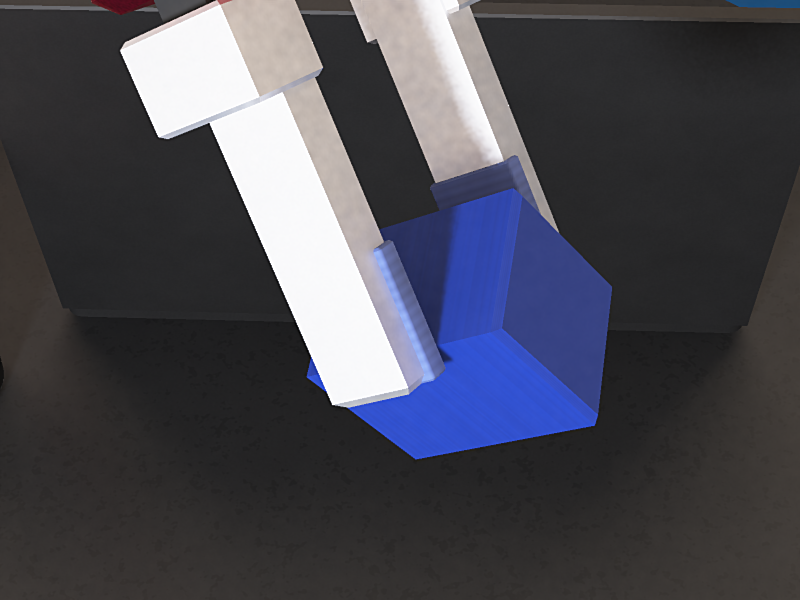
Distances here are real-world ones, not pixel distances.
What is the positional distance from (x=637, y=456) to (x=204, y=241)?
229 mm

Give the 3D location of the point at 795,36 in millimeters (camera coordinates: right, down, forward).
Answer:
(154, -103, 581)

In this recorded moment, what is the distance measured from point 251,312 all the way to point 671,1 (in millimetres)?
392

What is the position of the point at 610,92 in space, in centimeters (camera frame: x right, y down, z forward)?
(8.7, -8.5, 61.2)

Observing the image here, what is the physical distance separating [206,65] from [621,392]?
497 mm

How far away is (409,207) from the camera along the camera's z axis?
26.86 inches

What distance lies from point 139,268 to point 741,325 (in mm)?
302

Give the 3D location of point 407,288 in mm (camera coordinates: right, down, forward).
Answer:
(1, -2, 287)

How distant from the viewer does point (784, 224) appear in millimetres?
820

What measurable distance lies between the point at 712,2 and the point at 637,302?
12.66 inches

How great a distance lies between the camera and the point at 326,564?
65.9 centimetres

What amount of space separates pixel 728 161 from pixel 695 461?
14.6cm

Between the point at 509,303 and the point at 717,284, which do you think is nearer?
the point at 509,303

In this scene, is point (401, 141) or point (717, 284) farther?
point (717, 284)

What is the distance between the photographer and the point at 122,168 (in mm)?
667

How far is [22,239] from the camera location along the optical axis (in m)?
0.82

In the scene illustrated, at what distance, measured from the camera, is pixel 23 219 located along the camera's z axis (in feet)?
2.71

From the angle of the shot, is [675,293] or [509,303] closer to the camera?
[509,303]

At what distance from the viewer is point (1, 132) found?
0.65 m

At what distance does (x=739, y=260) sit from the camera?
70.6cm

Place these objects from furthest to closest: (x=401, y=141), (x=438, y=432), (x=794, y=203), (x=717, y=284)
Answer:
(x=794, y=203) → (x=717, y=284) → (x=401, y=141) → (x=438, y=432)

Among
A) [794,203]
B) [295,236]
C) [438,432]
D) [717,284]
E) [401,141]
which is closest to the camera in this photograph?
[295,236]

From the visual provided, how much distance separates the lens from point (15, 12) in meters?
0.59
